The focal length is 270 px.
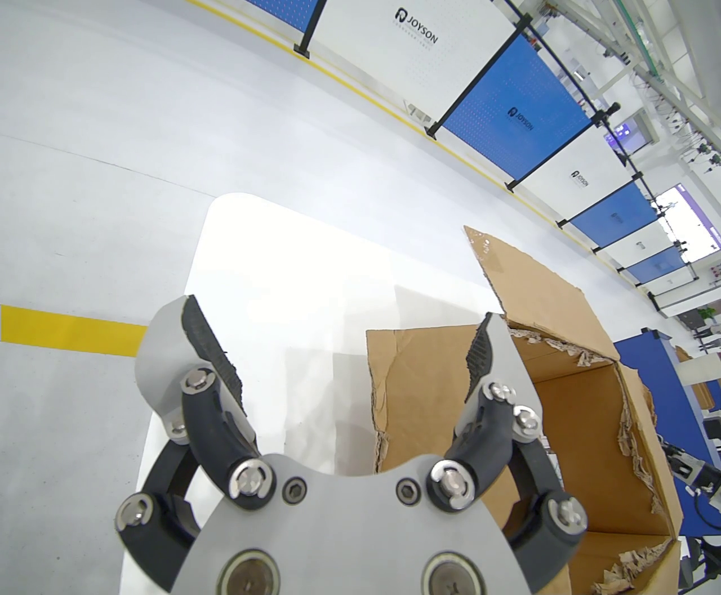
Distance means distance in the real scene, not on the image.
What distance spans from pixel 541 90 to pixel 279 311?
348.3cm

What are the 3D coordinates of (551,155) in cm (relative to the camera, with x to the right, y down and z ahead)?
(229.8, -169.6, 294.3)

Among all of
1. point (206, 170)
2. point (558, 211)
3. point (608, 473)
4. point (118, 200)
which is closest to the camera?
point (608, 473)

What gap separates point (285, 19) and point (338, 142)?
3.755ft

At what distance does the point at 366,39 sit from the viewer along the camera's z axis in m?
2.035

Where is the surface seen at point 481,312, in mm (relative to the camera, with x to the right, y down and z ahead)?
(261, 19, 534)

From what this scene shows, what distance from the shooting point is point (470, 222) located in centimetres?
229.2

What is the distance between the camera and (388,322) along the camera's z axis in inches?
15.21

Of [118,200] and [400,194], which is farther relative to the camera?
[400,194]

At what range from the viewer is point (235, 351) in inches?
10.15

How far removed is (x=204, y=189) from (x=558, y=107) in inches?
133.17

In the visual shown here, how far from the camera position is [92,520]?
1.880ft

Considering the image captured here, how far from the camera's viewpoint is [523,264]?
31.3 cm

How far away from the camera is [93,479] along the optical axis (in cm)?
60.6

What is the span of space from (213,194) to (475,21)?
2.512 meters

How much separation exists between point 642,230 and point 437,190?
12.668 ft

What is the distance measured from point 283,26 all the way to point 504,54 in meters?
1.858

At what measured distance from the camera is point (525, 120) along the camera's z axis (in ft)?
8.642

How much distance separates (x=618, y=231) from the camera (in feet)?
12.242

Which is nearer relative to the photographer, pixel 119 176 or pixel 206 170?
pixel 119 176

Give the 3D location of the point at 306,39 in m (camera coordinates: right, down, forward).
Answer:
(-0.343, -2.059, 1.983)

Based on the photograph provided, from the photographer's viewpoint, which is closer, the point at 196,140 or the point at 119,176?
the point at 119,176

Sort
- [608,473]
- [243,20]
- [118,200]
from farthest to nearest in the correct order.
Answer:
1. [243,20]
2. [118,200]
3. [608,473]
